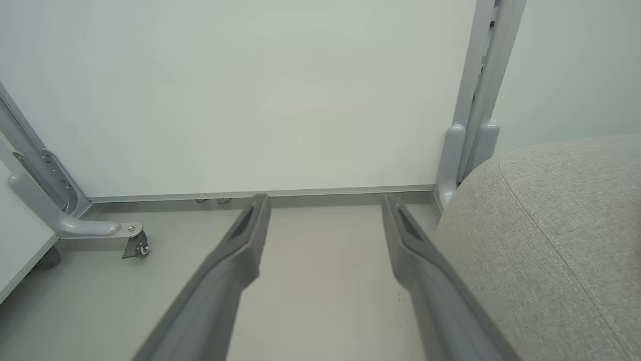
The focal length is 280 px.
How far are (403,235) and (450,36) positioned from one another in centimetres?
51.9

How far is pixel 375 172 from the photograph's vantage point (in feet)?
2.186

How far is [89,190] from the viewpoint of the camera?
73.7 centimetres

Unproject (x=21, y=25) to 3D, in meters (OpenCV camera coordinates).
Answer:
(-0.564, -0.292, 0.485)

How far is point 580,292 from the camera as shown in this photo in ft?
0.658

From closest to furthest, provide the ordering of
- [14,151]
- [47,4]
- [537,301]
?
[537,301] < [47,4] < [14,151]

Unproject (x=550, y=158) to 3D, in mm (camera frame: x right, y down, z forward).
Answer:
(247, -24, 300)

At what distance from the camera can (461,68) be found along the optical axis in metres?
0.519

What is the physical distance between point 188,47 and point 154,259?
49.4 cm

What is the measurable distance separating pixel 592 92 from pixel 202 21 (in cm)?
74.3

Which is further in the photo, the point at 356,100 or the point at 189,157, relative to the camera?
the point at 189,157

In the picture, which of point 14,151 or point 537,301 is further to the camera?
point 14,151

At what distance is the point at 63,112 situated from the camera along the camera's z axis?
0.596 m

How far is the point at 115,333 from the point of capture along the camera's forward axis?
1.751 feet

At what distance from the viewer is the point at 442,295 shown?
68mm

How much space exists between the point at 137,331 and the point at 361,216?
21.27 inches

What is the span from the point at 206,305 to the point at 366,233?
63.3 centimetres

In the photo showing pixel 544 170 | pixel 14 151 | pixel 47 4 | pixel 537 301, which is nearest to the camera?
pixel 537 301

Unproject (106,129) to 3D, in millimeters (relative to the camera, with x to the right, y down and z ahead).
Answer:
(-488, -115, 619)

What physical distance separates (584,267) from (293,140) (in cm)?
51.1

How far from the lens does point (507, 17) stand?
467mm

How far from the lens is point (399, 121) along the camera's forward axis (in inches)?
23.04

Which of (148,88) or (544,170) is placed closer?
(544,170)
